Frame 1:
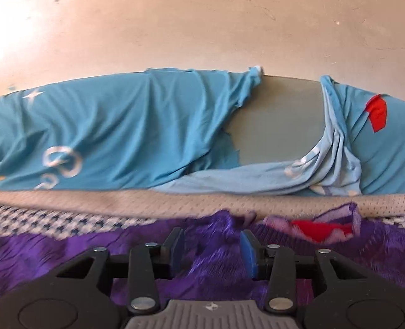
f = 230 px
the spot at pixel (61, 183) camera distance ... 29.5 centimeters
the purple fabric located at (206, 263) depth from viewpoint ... 17.3 centimeters
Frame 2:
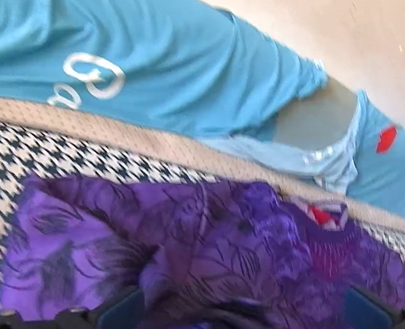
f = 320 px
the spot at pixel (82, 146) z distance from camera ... 34.0 centimeters
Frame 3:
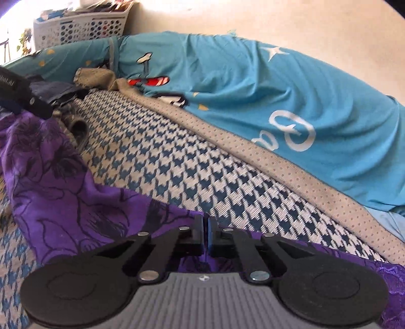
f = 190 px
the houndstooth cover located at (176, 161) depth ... 23.9 centimeters
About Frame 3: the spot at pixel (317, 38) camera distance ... 22.1 centimeters
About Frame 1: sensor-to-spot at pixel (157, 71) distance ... 29.9 centimeters
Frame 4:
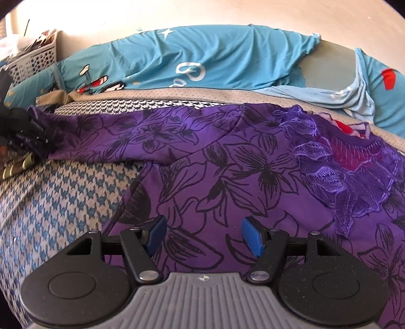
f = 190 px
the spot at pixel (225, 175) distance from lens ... 20.9 centimeters
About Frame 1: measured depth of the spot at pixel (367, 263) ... 16.7 centimeters
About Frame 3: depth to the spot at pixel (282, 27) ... 25.3 centimeters
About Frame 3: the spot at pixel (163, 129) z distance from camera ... 29.9 centimeters
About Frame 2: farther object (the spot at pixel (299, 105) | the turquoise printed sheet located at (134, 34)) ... The spot at pixel (299, 105)
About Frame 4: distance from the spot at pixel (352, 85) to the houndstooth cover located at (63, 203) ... 54.9 centimeters
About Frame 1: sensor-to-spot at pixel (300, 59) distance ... 33.6 centimeters
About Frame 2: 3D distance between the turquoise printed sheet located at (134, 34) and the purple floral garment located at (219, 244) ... 24.7 centimeters
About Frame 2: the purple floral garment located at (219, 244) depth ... 29.7 centimeters
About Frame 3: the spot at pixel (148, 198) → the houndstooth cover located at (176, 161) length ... 7.7 centimeters
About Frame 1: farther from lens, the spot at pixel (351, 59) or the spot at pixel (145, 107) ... The spot at pixel (351, 59)
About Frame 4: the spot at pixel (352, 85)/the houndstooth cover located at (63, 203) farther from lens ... The spot at pixel (352, 85)
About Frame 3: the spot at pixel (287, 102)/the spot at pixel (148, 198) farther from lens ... The spot at pixel (287, 102)
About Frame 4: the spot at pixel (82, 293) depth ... 4.0 centimeters
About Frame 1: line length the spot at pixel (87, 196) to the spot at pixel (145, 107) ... 13.7 centimeters
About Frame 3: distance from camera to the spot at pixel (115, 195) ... 17.2 centimeters
